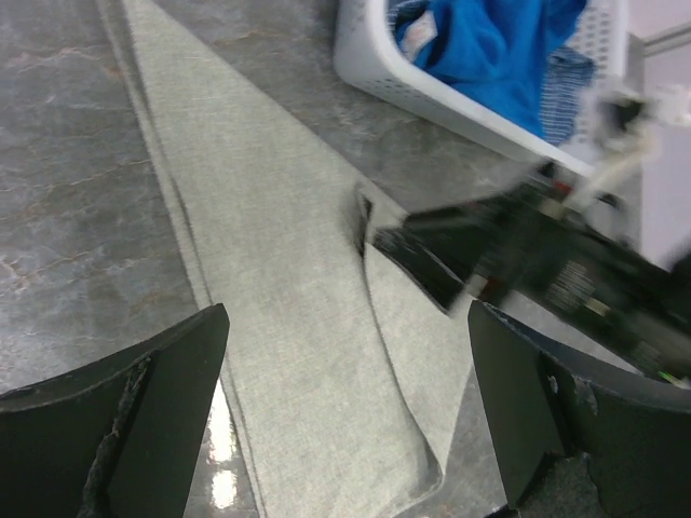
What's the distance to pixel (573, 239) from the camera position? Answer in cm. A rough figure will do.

25

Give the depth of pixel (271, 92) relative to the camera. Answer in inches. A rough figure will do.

13

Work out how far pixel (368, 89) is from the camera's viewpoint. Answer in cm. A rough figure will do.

36

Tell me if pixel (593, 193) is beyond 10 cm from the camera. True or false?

true

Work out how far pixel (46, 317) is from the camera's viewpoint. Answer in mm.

249

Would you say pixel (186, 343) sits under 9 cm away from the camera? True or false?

false

